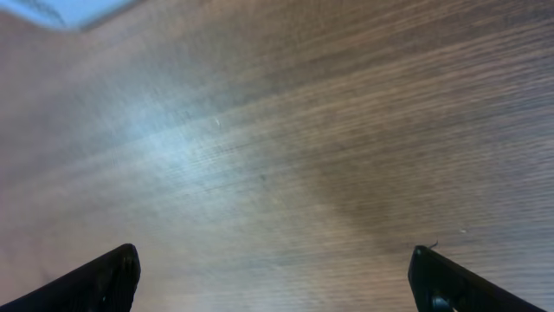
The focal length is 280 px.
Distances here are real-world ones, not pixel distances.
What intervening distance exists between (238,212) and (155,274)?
0.084 m

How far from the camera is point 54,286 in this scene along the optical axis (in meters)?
0.064

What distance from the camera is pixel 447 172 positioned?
14.2 centimetres

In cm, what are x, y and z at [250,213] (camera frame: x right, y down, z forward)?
(-1.5, 3.6, 17.5)

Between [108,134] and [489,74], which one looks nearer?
[489,74]

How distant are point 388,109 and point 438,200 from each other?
0.054m

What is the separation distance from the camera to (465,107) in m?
0.136

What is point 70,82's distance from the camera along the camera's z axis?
7.99 inches

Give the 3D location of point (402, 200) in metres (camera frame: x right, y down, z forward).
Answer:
(0.069, 0.024, 0.149)

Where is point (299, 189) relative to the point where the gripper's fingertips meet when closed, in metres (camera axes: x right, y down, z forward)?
(0.015, -0.015, 0.070)

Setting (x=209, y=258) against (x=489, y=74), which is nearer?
(x=489, y=74)

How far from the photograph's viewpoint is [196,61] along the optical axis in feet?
0.568

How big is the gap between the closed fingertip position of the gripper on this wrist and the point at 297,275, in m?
0.087

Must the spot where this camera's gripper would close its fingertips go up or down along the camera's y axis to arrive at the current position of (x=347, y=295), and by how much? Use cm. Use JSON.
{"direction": "down", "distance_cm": 4.7}

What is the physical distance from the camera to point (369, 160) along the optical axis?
5.96 inches

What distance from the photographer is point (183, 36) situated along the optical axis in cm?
17.4

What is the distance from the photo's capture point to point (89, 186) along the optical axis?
0.210m

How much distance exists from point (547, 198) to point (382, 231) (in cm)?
7.6

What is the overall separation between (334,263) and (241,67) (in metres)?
0.128

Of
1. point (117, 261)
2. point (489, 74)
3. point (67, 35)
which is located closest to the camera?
point (117, 261)

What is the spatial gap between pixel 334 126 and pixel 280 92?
3.6cm

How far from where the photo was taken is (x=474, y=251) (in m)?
0.143

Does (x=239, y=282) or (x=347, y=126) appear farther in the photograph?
(x=239, y=282)

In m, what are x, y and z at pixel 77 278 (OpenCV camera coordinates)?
(-0.048, 0.030, 0.068)

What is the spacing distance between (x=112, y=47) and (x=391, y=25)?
0.176 m

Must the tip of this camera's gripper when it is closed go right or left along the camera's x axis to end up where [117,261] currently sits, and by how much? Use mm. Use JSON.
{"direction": "left", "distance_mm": 46}

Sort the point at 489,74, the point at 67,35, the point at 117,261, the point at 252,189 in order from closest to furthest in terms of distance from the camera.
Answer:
the point at 117,261 < the point at 489,74 < the point at 252,189 < the point at 67,35
